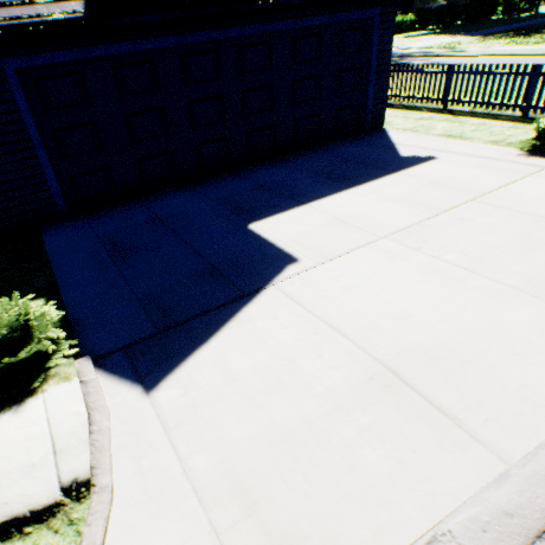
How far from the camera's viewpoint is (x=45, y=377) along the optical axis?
3853 mm

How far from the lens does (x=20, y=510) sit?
2.67 meters

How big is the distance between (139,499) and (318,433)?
1548 mm

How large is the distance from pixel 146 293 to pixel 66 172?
4144 millimetres

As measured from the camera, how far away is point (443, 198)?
24.3 feet

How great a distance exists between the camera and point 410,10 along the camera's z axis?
5784 centimetres

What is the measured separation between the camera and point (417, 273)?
529 cm

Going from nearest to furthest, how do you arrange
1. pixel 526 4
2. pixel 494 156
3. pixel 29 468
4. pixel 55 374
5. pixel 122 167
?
1. pixel 29 468
2. pixel 55 374
3. pixel 122 167
4. pixel 494 156
5. pixel 526 4

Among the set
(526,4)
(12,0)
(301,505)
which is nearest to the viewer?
(301,505)

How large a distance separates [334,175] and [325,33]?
12.5ft

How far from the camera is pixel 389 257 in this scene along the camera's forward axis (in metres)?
5.71

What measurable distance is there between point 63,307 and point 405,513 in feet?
15.5

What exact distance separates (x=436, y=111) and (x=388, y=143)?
3.96 meters

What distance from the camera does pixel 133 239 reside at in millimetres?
6766

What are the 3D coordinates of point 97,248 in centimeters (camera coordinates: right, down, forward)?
(-318, -43, 657)

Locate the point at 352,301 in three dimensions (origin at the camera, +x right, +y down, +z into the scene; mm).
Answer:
(963, 372, 4836)

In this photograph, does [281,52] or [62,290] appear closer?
[62,290]

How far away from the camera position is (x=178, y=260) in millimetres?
6036

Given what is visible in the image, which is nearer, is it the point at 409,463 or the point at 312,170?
the point at 409,463

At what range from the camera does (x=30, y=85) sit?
6.67 meters

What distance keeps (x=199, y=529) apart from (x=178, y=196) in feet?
23.3

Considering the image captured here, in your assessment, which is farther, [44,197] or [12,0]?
[44,197]

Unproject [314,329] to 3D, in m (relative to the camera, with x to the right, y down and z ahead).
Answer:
(0.46, 0.67, 4.40)
